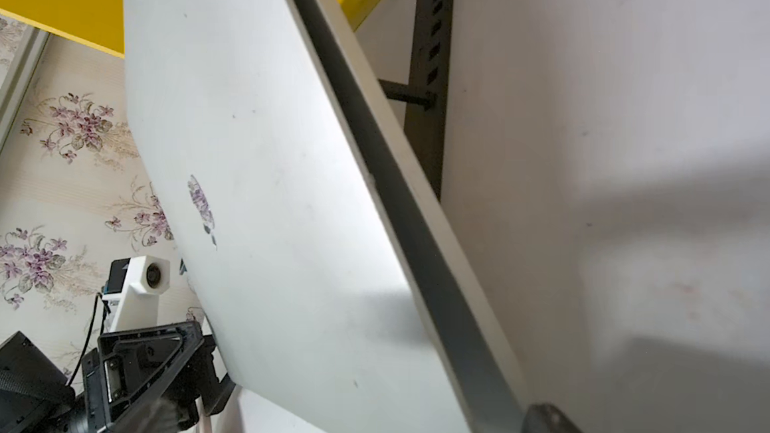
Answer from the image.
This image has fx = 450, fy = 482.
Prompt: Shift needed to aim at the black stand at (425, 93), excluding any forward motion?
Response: Right 3.9 cm, then up 2.4 cm.

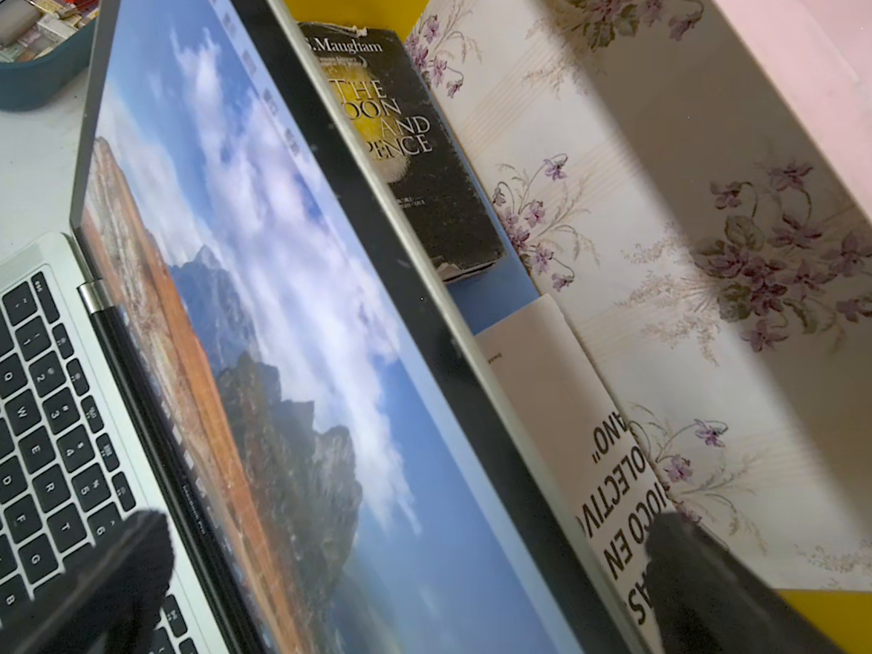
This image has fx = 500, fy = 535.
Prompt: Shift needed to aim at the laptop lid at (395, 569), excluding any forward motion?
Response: Left 0.1 cm, then down 3.9 cm.

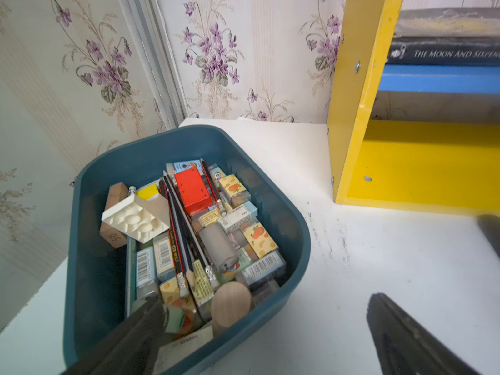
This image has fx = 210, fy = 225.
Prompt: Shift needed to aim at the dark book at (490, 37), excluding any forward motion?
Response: Right 18.0 cm, then up 11.2 cm.

